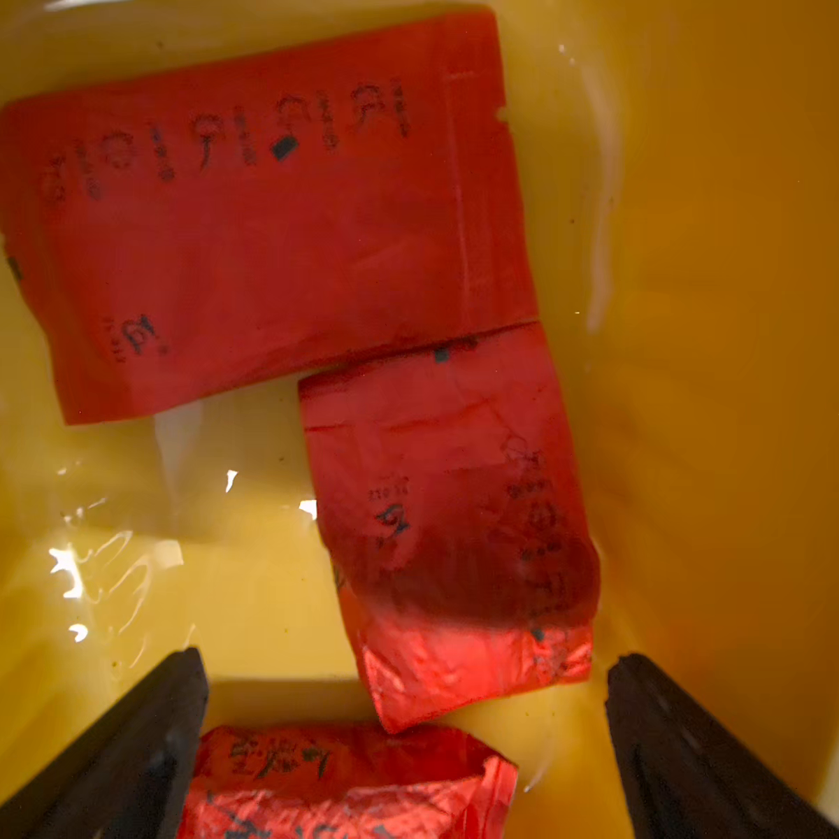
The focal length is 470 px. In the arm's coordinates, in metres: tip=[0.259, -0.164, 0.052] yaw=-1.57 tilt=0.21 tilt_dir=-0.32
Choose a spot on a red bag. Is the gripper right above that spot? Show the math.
Red bag: at (263, 217)
Where the gripper would land: (409, 648)
Offset right in the image: about -0.025 m
Offset up in the image: about 0.083 m
Image right, in the arm's axes = (cos(yaw), sin(yaw)) = (cos(-1.57), sin(-1.57)) = (0.001, -1.000)
Image up, in the arm's axes = (-sin(yaw), cos(yaw)) = (1.000, 0.001)
Move = offset right * image right + offset up * image up = -0.025 * (0.001, -1.000) + 0.083 * (1.000, 0.001) = (0.083, 0.025) m
Target = tip + move = (0.259, -0.164) + (0.083, 0.025) = (0.342, -0.139) m
Length of the move = sqrt(0.083^2 + 0.025^2) = 0.087 m
Lined up (within 0.02 m)? 0.087 >= 0.02, so no
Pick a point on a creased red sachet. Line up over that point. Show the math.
Creased red sachet: at (300, 782)
Where the gripper would land: (409, 648)
Offset right in the image: about -0.027 m
Offset up in the image: about -0.041 m
Image right, in the arm's axes = (cos(yaw), sin(yaw)) = (cos(-1.57), sin(-1.57)) = (0.001, -1.000)
Image up, in the arm's axes = (-sin(yaw), cos(yaw)) = (1.000, 0.001)
Move = offset right * image right + offset up * image up = -0.027 * (0.001, -1.000) + (-0.041) * (1.000, 0.001) = (-0.041, 0.027) m
Target = tip + move = (0.259, -0.164) + (-0.041, 0.027) = (0.218, -0.137) m
Length of the move = sqrt((-0.041)^2 + 0.027^2) = 0.049 m
Lined up to begin with (within 0.02 m)? 0.049 >= 0.02, so no
